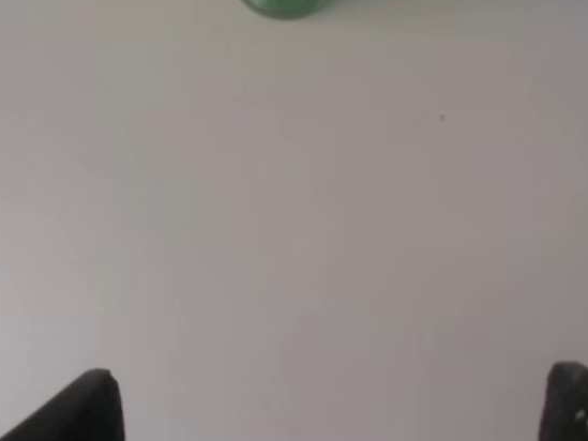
how far away is the surface at (76, 268) from the camera in this shot
Use centimetres. Number only.

35.6

Give me the range from the camera to the surface at (226, 169). Use centimetres. Number only.

37.6

How far into the scene is the surface at (468, 64), counting from the camera, in centimetres? Number only.

40.0

How far is the surface at (506, 75) to the surface at (76, 268), in centimetres? Number only.

27.7

Estimate the distance from the camera to the surface at (210, 92). Use centimetres. Number only.

38.6

Camera-to-surface at (44, 288) range, in centimetres? Number only.

35.2

What's the z-distance of the surface at (36, 164) from the camera, in centimetres? Number only.

36.8

Where along the depth axis is the surface at (506, 75), counting from the camera, in centimetres? Number only.

40.1

